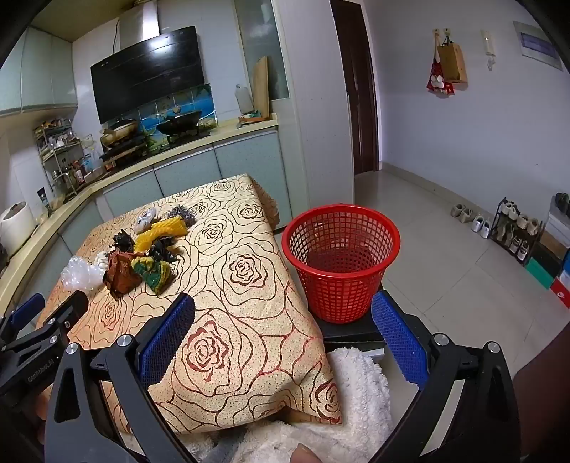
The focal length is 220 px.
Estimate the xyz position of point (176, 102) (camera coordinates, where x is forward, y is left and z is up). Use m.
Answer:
(1.304, 0.815, 1.001)

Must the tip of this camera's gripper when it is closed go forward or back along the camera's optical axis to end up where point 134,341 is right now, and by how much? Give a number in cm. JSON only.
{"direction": "back", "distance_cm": 6.7}

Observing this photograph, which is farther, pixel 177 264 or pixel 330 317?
pixel 330 317

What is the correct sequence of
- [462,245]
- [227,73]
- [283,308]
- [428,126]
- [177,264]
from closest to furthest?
[283,308]
[177,264]
[462,245]
[227,73]
[428,126]

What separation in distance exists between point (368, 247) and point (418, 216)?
138.2cm

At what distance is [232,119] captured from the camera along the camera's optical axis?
1.547 m

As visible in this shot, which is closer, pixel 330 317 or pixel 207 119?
pixel 330 317

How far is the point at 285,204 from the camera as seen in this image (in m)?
1.473

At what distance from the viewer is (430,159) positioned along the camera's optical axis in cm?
165.6

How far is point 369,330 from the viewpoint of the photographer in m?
0.396

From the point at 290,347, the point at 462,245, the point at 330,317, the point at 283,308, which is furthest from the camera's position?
the point at 462,245

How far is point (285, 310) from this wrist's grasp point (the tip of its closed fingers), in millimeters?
141

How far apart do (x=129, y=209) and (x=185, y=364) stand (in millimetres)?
1211

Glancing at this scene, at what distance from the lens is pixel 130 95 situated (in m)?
1.049

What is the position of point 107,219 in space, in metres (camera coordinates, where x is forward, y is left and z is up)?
(1.028, 1.081, 0.086)

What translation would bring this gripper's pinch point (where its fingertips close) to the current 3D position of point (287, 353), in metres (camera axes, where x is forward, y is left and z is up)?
(0.080, -0.004, -0.091)

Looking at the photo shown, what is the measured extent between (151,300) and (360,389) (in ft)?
1.135

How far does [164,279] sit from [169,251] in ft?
0.255

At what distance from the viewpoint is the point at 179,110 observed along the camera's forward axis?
1146mm

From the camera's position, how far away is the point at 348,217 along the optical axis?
1.480 feet

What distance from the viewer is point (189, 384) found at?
7.22 inches

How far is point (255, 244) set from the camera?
0.378 meters

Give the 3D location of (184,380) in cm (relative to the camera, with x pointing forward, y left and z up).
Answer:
(18.7, 11.1, -16.4)

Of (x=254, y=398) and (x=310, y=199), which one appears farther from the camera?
(x=310, y=199)

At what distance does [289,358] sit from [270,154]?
3.988 ft

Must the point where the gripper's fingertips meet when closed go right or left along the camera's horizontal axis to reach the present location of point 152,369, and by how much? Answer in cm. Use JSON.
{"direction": "left", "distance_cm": 5.0}

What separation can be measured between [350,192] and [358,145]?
1181 millimetres
